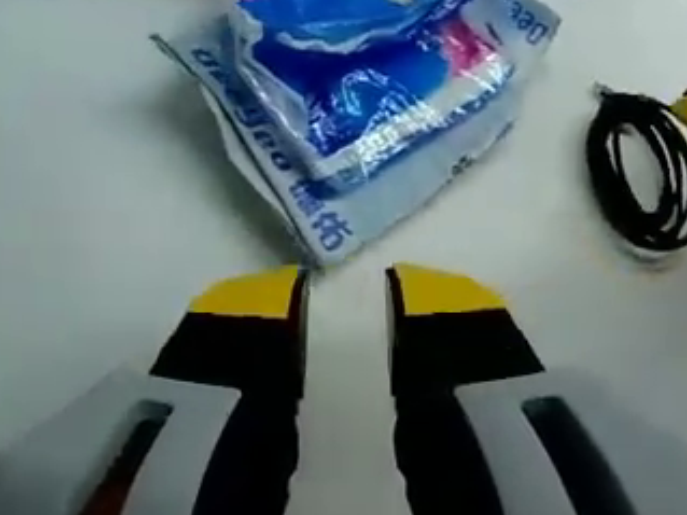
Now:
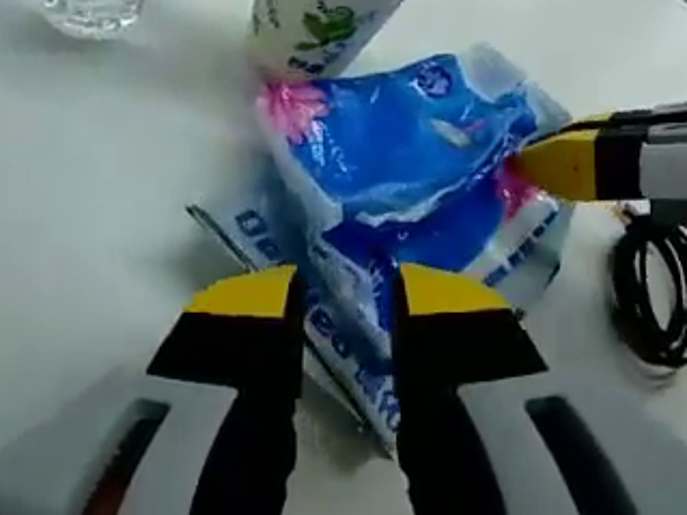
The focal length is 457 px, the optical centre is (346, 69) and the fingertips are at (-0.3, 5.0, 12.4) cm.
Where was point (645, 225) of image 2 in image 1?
[620, 105]
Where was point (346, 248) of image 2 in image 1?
[284, 76]
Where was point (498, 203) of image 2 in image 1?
[445, 60]
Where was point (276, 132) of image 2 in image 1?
out of view
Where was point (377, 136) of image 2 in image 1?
out of view
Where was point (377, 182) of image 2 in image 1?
[312, 21]
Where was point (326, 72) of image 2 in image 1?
out of view
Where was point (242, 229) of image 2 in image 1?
[198, 60]
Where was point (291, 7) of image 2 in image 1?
out of view
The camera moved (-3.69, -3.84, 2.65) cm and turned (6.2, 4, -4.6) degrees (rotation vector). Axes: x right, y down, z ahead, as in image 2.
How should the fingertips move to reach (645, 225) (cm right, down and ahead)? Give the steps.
In image 1: (620, 105)
Lens distortion: too large to triangulate
Depth ≈ 24.2 cm
Right of the camera ≈ 19.7 cm
Down from the camera ≈ 10.3 cm
Offset = (right, down, depth) - fingertips = (19.7, 10.3, 24.2) - (-0.3, 5.0, 12.4) = (20.0, 5.3, 11.8) cm
Would closing now pinch that exact spot? no
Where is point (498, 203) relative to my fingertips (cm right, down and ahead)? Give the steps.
In image 1: (445, 60)
Lens distortion: too large to triangulate
Depth ≈ 19.3 cm
Right of the camera ≈ 6.9 cm
Down from the camera ≈ 6.1 cm
Offset = (right, down, depth) - fingertips = (6.9, 6.1, 19.3) - (-0.3, 5.0, 12.4) = (7.2, 1.1, 6.9) cm
Would closing now pinch that exact spot? no
